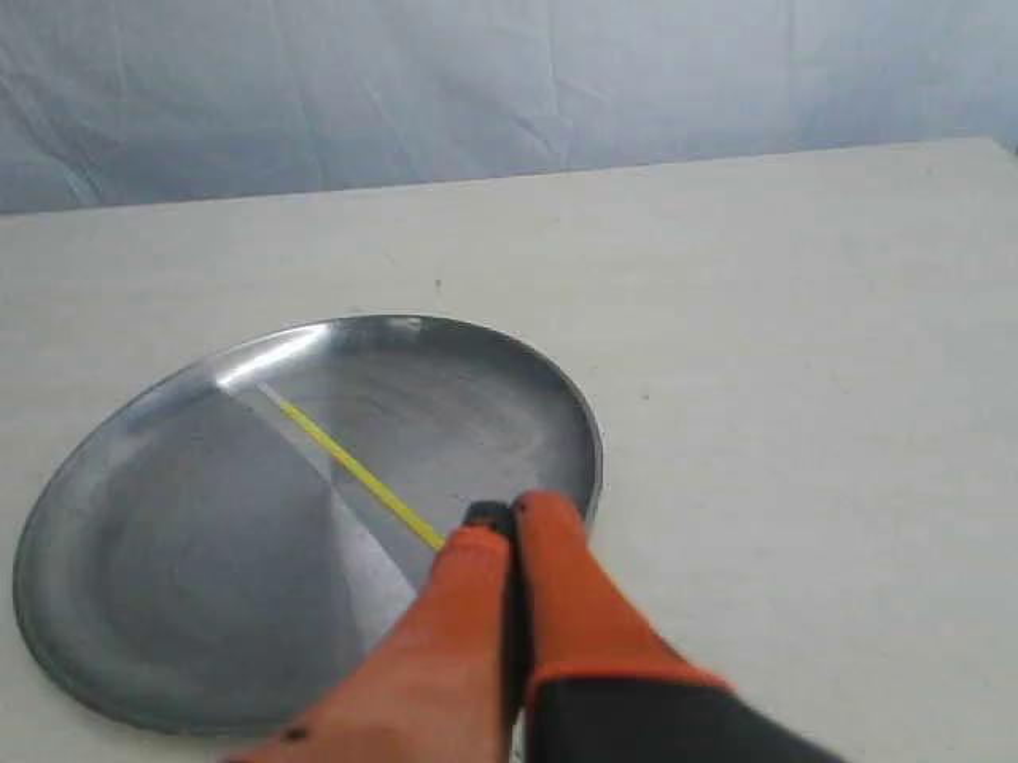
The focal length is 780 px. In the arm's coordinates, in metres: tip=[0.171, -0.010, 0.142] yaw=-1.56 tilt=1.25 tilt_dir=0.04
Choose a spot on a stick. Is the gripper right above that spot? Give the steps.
Stick: pixel (352, 469)
Where the gripper would land: below the image
Offset right in the image ≈ -0.085 m
Offset up in the image ≈ 0.189 m
Image right, in the arm's axes = (cos(yaw), sin(yaw)) = (cos(-1.56), sin(-1.56)) = (0.011, -1.000)
Image up, in the arm's axes = (-sin(yaw), cos(yaw)) = (1.000, 0.011)
Move = offset right × image right + offset up × image up = -0.085 × (0.011, -1.000) + 0.189 × (1.000, 0.011) = (0.188, 0.087) m
Target = tip + move = (0.171, -0.010) + (0.188, 0.087) = (0.359, 0.077) m
Distance to move = √(0.188² + 0.087²) = 0.207 m
Lined up (within 0.02 m)? 0.207 ≥ 0.02, so no
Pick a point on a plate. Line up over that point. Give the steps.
Plate: pixel (143, 557)
Where the gripper would land: below the image
Offset right in the image ≈ -0.169 m
Offset up in the image ≈ 0.143 m
Image right, in the arm's axes = (cos(yaw), sin(yaw)) = (cos(-1.56), sin(-1.56)) = (0.011, -1.000)
Image up, in the arm's axes = (-sin(yaw), cos(yaw)) = (1.000, 0.011)
Move = offset right × image right + offset up × image up = -0.169 × (0.011, -1.000) + 0.143 × (1.000, 0.011) = (0.141, 0.171) m
Target = tip + move = (0.171, -0.010) + (0.141, 0.171) = (0.312, 0.161) m
Distance to move = √(0.141² + 0.171²) = 0.222 m
Lined up already (within 0.02 m)? 0.222 ≥ 0.02, so no
